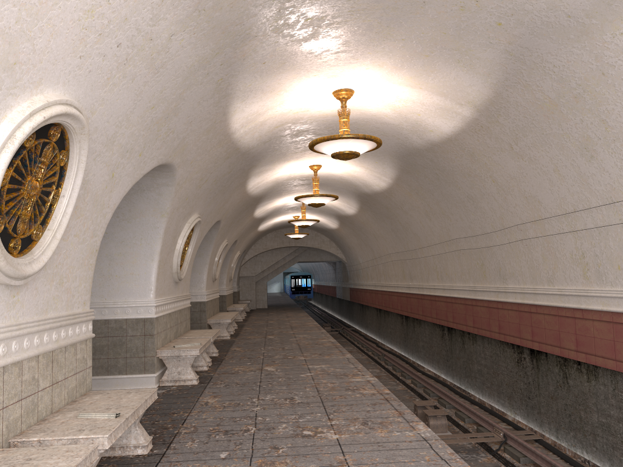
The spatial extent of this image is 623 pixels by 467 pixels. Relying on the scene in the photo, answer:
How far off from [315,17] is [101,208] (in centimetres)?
268

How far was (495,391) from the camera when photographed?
985 cm

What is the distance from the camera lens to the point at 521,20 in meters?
4.92

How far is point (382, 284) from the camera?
19080 millimetres

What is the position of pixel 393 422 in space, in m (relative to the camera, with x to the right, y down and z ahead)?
(0.82, 1.88, 5.38)

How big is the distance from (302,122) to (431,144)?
212cm

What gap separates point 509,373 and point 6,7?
29.4ft

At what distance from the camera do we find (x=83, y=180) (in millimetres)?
4235

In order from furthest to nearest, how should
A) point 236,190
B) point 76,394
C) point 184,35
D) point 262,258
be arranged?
point 262,258, point 236,190, point 76,394, point 184,35

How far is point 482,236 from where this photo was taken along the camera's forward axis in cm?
962

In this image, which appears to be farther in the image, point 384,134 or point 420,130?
point 384,134

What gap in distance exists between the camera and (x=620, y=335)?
20.0 feet

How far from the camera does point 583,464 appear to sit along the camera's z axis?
690 cm

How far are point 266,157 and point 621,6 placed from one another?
6.79m

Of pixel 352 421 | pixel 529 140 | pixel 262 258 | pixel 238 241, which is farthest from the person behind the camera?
pixel 262 258

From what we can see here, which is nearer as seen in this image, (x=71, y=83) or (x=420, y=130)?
(x=71, y=83)

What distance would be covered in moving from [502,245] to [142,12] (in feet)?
23.1

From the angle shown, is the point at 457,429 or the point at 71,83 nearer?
the point at 71,83

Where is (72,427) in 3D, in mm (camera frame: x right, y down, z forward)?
(-1603, 1301, 3612)

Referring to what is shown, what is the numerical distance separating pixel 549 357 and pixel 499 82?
420cm

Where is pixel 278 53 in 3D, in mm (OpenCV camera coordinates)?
(-350, -1896, 5690)

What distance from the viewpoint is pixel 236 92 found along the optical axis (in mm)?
6142

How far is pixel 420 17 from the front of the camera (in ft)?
17.4
